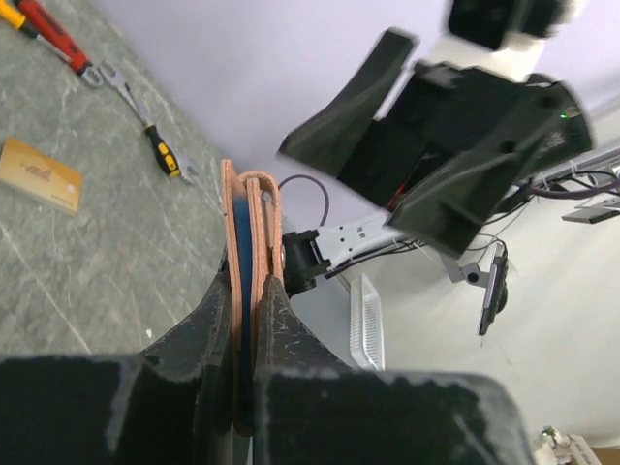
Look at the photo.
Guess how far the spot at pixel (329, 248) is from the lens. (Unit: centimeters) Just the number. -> 61.4
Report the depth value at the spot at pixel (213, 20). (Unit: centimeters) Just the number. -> 69.3
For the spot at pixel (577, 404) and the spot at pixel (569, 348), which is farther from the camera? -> spot at pixel (577, 404)
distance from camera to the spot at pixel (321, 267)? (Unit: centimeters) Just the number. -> 60.3
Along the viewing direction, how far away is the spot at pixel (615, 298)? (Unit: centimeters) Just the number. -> 139.8
